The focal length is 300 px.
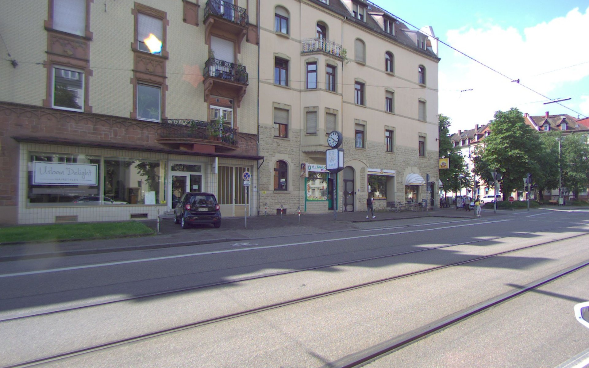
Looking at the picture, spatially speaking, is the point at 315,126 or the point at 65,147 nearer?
the point at 65,147

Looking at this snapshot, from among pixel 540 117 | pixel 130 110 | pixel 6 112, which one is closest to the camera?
pixel 6 112

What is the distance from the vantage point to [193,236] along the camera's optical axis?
36.0ft

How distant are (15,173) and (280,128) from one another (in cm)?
1417

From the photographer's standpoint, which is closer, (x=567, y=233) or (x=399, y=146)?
(x=567, y=233)

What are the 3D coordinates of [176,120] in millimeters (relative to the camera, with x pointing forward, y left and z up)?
(16706, 6655, 3507)

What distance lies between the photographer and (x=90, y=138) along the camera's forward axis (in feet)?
47.7

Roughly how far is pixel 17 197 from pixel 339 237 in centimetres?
1377

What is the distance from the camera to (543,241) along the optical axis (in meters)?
9.44

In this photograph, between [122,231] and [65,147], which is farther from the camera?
[65,147]

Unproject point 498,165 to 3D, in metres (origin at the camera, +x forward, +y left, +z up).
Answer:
(41.45, -27.69, 2.72)

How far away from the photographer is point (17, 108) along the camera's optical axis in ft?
42.9

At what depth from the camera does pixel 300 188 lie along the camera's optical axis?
21.4 meters

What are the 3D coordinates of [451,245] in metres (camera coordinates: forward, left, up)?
(8.81, -4.51, -1.67)

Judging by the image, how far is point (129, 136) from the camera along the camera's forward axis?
15.5 metres

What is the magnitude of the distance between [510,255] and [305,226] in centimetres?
872

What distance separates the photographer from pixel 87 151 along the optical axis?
14.4 metres

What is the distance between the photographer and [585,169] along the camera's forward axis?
170 ft

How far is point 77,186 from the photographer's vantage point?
17.0 metres

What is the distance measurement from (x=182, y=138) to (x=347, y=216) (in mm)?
10491

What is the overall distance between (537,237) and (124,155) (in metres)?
18.2

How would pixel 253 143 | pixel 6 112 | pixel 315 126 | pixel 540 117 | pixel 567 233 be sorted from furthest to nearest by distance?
pixel 540 117 > pixel 315 126 > pixel 253 143 > pixel 6 112 > pixel 567 233

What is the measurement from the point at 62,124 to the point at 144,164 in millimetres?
6903
